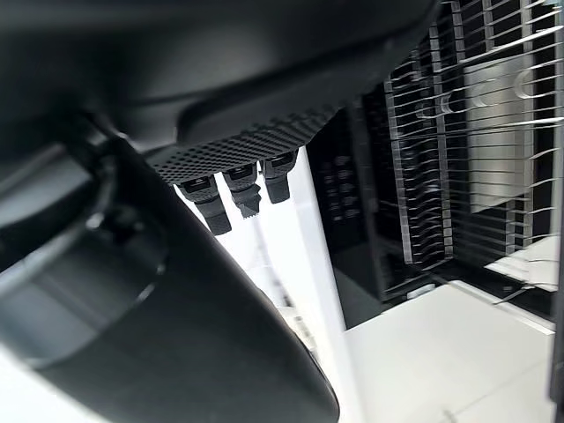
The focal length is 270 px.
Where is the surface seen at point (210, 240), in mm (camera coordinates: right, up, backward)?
(-19, -5, -69)

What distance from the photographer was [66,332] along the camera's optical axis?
52 millimetres

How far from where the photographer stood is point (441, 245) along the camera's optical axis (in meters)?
0.505

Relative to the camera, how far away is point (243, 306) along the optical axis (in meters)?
0.071

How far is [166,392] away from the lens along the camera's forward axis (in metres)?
0.063

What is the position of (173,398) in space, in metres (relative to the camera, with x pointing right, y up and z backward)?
(-0.026, -0.043, -0.064)

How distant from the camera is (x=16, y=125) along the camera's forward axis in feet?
0.147

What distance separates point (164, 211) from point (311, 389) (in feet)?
0.243

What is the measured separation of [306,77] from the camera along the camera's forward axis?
6.2cm

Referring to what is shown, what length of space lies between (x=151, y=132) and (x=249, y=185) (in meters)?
0.097

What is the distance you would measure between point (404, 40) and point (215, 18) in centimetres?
4.3

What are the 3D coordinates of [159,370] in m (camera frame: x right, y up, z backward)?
(-0.028, -0.035, -0.062)

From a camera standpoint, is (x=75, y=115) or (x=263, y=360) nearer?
(x=75, y=115)

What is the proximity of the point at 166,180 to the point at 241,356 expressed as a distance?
0.065 m

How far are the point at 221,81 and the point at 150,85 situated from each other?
0.046ft

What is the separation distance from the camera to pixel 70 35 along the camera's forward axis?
4.0 centimetres

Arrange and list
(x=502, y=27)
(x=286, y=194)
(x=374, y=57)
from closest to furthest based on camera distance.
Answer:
(x=374, y=57) < (x=286, y=194) < (x=502, y=27)

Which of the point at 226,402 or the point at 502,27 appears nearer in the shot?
the point at 226,402

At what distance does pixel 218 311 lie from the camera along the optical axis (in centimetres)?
6.6

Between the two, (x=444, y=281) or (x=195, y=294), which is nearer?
(x=195, y=294)

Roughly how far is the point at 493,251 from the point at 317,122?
1.905ft

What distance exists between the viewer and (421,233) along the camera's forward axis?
1.638ft

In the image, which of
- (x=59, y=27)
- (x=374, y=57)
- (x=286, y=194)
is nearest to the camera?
(x=59, y=27)
